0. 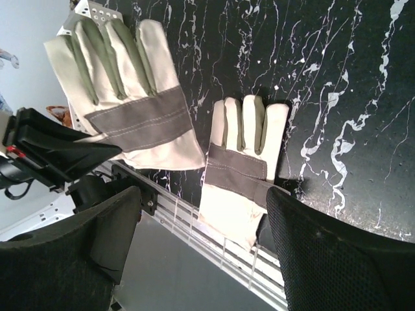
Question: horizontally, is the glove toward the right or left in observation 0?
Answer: left

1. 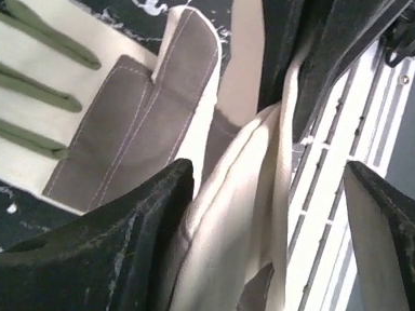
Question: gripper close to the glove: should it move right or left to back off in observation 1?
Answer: right

